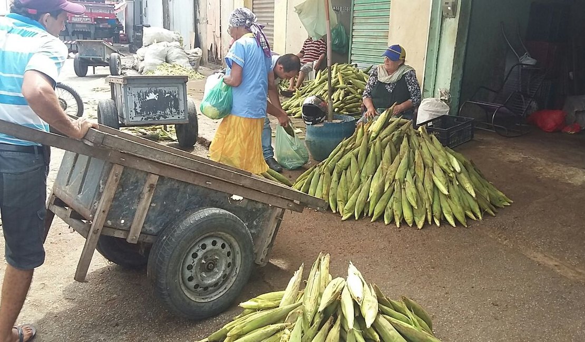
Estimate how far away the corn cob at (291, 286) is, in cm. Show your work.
Edge pixels: (302, 263), (287, 305)
Actual size: about 20.2 cm
Size in pixels = sqrt((302 - 287)^2 + (305 - 263)^2) = 45 px
Focal length: about 480 px
Distance = focal length * actual size / size in pixels = 480 * 20.2 / 45 = 215.5 cm
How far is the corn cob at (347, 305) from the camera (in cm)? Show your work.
Edge pixels: (346, 282), (350, 329)
Actual size: about 18.4 cm
Size in pixels = sqrt((350 - 346)^2 + (329 - 282)^2) = 47 px
Distance = focal length * actual size / size in pixels = 480 * 18.4 / 47 = 187.9 cm
